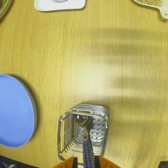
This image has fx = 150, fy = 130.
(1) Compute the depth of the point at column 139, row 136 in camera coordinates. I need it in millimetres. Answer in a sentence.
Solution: The distance from the camera to the point at column 139, row 136 is 281 millimetres.
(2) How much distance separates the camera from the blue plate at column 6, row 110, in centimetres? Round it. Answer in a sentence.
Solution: From the viewpoint of this photo, the blue plate at column 6, row 110 is 35 centimetres away.
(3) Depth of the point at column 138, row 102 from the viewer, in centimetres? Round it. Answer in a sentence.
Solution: From where the picture was taken, the point at column 138, row 102 is about 28 centimetres away.
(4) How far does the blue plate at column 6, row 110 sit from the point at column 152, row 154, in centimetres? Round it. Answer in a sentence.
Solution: The actual distance between the point at column 152, row 154 and the blue plate at column 6, row 110 is close to 39 centimetres.
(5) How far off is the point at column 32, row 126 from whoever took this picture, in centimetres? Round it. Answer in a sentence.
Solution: The distance from the camera to the point at column 32, row 126 is 32 centimetres.
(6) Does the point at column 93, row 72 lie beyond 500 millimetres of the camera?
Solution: no
